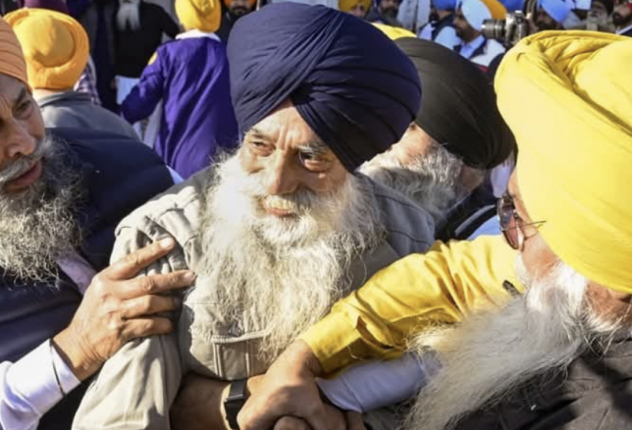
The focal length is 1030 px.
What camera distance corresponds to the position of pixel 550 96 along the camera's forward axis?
1599mm

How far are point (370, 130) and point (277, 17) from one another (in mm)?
336

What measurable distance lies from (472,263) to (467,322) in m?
0.15

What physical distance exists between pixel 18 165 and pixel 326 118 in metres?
0.82

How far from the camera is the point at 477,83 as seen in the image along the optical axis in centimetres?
334

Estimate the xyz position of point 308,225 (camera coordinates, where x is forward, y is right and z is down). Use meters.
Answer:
(2.30, -0.02, 0.02)

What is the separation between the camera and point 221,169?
240 cm

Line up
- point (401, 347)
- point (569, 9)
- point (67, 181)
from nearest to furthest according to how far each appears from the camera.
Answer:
1. point (401, 347)
2. point (67, 181)
3. point (569, 9)

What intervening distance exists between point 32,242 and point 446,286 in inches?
40.8

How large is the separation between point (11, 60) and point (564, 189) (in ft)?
5.48

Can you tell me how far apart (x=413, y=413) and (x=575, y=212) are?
0.61m

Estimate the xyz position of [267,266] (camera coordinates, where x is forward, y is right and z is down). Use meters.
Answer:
(2.27, -0.11, 0.11)

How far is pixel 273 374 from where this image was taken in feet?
6.57

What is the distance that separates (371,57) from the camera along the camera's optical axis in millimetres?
2343

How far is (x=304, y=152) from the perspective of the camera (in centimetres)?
232

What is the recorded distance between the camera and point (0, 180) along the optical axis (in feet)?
8.35

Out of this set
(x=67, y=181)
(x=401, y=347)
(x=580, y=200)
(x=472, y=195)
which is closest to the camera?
(x=580, y=200)

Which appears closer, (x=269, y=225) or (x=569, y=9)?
(x=269, y=225)

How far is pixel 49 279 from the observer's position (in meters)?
2.52

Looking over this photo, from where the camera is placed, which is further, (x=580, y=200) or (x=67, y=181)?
(x=67, y=181)

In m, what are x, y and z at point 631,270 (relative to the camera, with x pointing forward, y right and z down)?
(1.55, 0.47, 0.08)

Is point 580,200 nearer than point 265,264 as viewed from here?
Yes

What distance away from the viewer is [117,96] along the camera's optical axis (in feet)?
30.5
